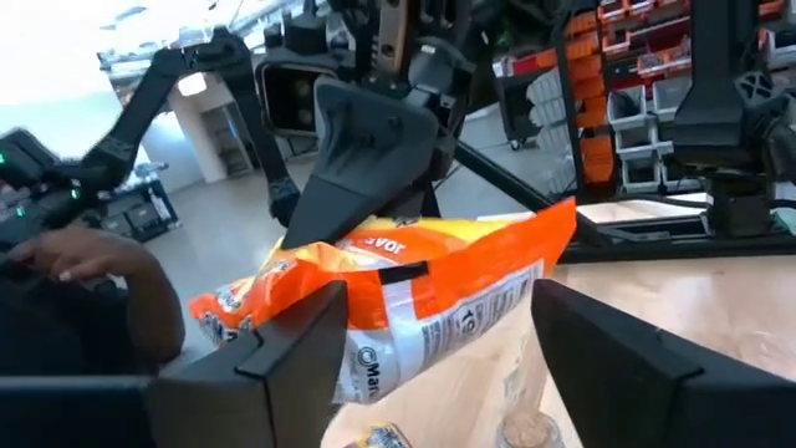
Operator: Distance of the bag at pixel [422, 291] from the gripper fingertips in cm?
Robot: Around 0.5 cm to the bag at pixel [422, 291].
